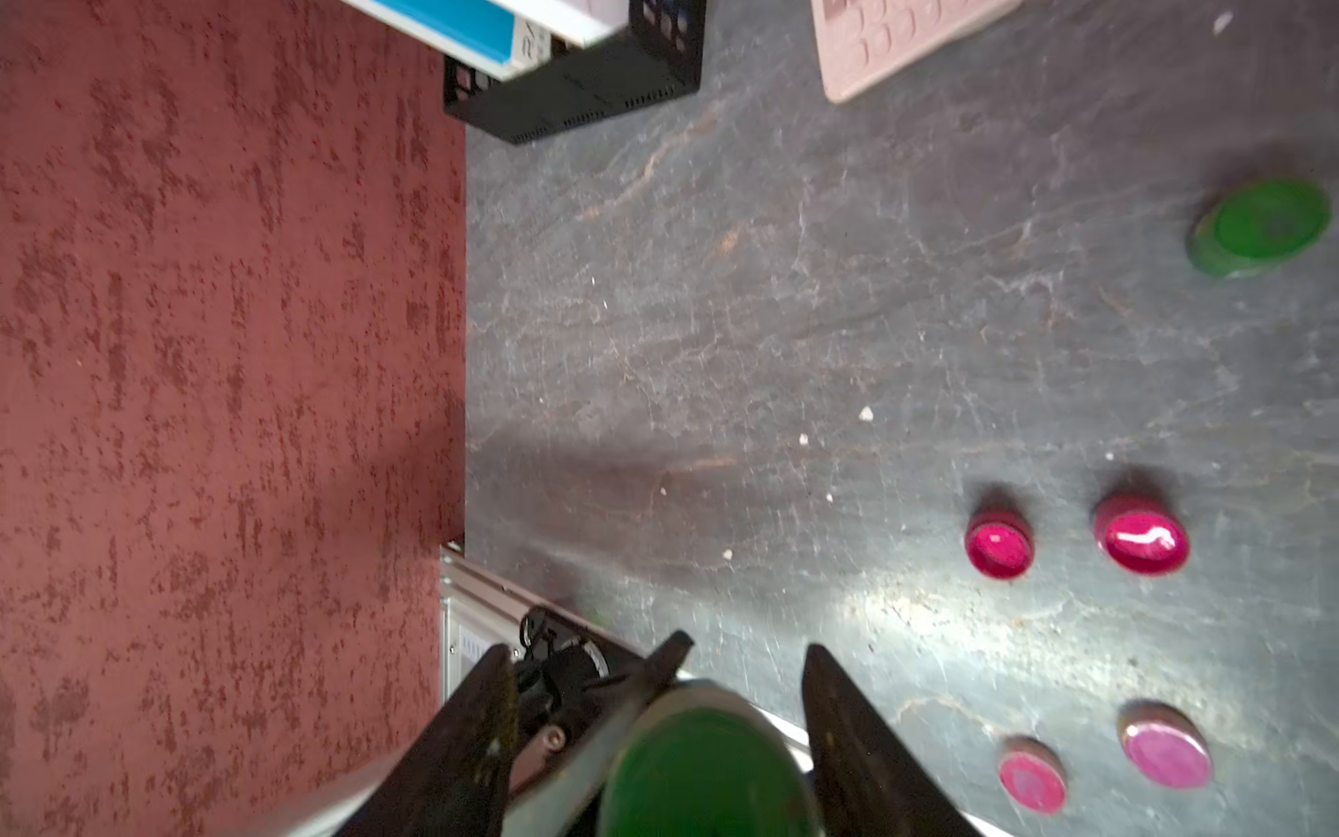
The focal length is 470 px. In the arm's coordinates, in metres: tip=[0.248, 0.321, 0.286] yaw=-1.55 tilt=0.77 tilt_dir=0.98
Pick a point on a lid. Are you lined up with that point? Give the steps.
Lid: at (997, 542)
Where the gripper would land if lowered straight down: (669, 673)
Offset right in the picture ~ 0.042 m
Offset up in the picture ~ -0.027 m (measured in the arm's xy plane; from this camera angle, the point appears above the landing spot)
Picture right, in the arm's axes = (cos(yaw), sin(yaw)) = (cos(-1.55), sin(-1.55)) = (0.021, -1.000)
Picture up, in the arm's axes = (-sin(yaw), cos(yaw)) = (1.000, 0.021)
Move = offset right * picture right + offset up * picture up = 0.042 * (0.021, -1.000) + (-0.027) * (1.000, 0.021) = (-0.026, -0.043) m
Goal = tip + move = (0.248, 0.321) + (-0.026, -0.043) = (0.222, 0.278) m
Length of the move = sqrt((-0.026)**2 + (-0.043)**2) = 0.050 m
Lined up (within 0.02 m)? 0.050 >= 0.02, so no
